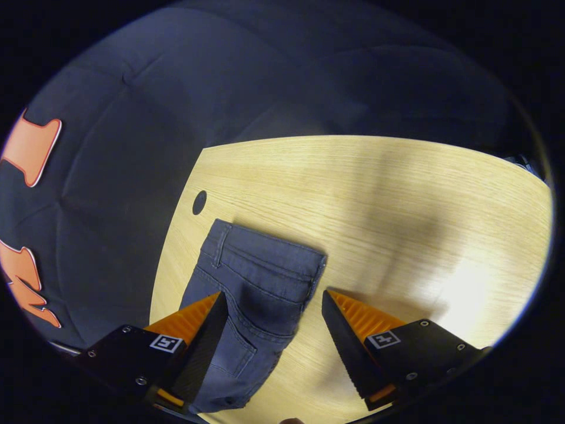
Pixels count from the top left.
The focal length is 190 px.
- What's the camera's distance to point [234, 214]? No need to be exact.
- 257 mm.
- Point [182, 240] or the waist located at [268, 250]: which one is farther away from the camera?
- Point [182, 240].
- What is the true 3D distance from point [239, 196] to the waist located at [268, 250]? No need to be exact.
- 125 mm.
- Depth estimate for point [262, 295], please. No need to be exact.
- 152 mm.
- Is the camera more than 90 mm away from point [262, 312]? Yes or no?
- Yes.
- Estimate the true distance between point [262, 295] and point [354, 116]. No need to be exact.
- 593 mm.
